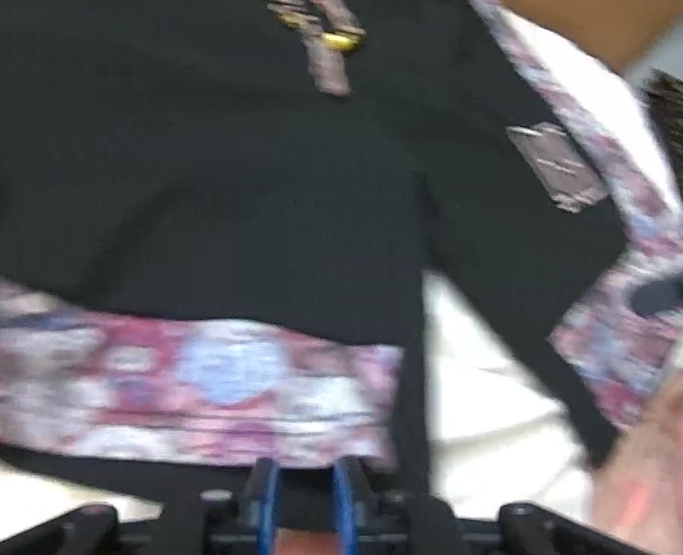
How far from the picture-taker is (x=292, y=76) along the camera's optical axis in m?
0.322

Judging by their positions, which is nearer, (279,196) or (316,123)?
(279,196)

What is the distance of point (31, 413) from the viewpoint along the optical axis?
0.168 meters

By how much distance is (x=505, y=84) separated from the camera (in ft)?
1.534

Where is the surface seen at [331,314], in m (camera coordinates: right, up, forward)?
(-0.004, -0.015, 0.230)

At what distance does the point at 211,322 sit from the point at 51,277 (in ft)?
0.222

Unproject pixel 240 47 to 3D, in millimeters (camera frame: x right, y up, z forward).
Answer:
(-60, 146, 323)

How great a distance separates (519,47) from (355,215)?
0.381 meters

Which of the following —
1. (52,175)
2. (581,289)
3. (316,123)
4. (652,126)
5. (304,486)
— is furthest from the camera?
(652,126)

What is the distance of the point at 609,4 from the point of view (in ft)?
1.920

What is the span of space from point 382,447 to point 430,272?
110 millimetres

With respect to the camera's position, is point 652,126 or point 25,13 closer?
point 25,13

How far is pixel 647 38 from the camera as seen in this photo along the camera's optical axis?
601mm

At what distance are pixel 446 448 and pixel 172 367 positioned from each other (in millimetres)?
126

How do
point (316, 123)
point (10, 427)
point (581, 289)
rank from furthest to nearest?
point (581, 289) → point (316, 123) → point (10, 427)

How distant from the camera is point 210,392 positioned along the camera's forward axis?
19.7 centimetres

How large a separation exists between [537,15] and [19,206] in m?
0.664

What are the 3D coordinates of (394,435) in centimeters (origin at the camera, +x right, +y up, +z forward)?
(2.0, -5.8, 19.8)

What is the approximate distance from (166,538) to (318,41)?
1.105 ft

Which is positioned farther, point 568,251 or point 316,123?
point 568,251

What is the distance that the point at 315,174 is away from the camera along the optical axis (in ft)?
0.909

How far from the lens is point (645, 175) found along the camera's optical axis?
50.5cm

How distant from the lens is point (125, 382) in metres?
0.190
